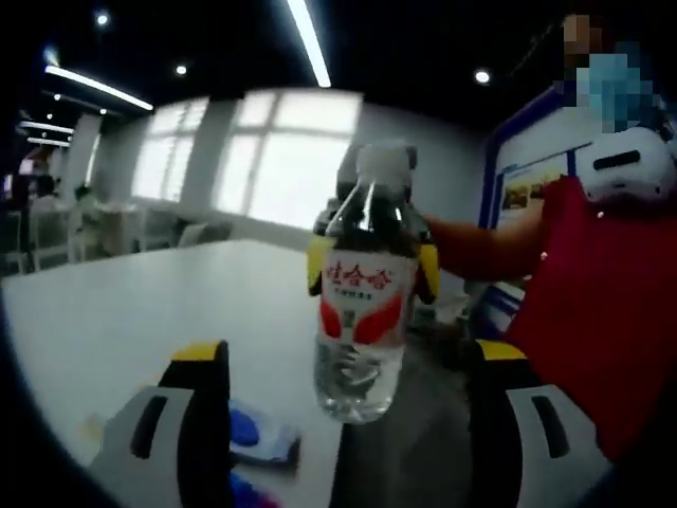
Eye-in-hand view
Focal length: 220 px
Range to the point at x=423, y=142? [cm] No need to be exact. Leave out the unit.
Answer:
229
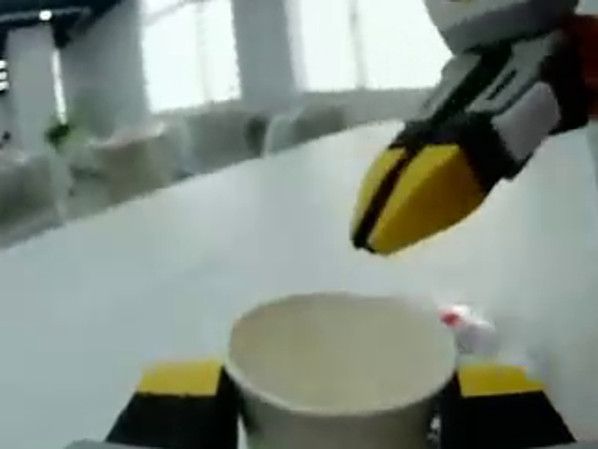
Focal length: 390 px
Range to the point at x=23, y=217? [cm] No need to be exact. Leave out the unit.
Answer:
176
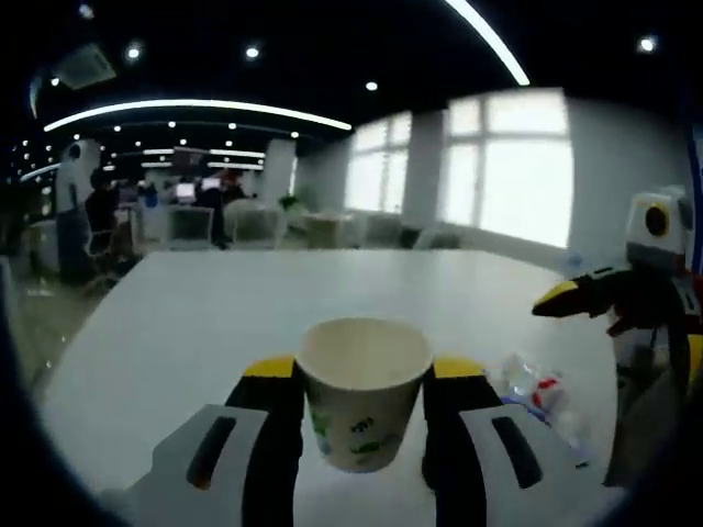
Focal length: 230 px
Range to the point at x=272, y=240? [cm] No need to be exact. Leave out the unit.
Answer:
212
